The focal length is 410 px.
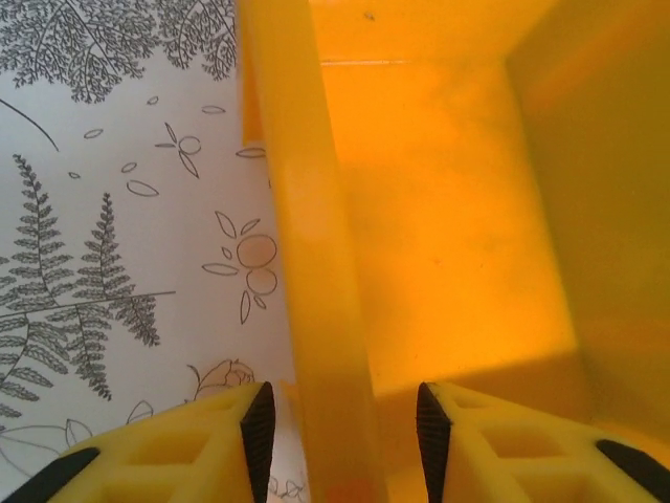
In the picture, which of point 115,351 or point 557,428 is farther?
point 115,351

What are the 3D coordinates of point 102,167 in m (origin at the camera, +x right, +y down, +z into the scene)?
(-0.075, -0.027, 0.128)

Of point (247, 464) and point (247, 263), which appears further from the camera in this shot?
point (247, 263)

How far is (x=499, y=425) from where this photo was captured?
69 mm

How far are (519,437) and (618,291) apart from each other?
88 mm

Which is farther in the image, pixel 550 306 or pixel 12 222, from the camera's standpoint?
pixel 550 306

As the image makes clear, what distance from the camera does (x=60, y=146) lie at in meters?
0.127

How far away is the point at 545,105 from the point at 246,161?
11.2 cm

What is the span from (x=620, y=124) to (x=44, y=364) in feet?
0.607

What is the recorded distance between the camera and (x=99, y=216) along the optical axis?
126 millimetres

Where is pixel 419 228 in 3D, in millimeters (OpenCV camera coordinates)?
(29, -8, 145)

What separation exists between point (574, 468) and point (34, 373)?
133mm

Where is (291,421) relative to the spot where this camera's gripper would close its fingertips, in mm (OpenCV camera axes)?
(-16, 19, 33)

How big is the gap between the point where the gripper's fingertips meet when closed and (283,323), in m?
0.044

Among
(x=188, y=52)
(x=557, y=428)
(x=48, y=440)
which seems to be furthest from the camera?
(x=188, y=52)

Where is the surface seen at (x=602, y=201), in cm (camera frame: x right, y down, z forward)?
(8.7, -1.7, 13.3)

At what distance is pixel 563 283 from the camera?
15.3 centimetres

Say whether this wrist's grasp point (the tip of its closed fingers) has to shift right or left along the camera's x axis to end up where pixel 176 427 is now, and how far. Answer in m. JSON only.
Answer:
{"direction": "left", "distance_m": 0.030}

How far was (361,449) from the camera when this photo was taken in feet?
0.243

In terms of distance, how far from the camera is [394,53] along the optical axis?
6.01 inches

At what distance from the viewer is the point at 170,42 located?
0.140 m

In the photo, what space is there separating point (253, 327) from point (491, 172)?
0.104m

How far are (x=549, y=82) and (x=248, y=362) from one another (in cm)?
14.4

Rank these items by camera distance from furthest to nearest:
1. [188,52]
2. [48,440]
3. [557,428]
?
1. [188,52]
2. [48,440]
3. [557,428]

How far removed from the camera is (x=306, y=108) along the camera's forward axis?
8.3cm

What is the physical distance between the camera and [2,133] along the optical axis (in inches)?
4.88

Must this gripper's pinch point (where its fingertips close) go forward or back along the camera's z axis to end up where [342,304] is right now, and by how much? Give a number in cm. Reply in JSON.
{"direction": "back", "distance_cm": 1.8}
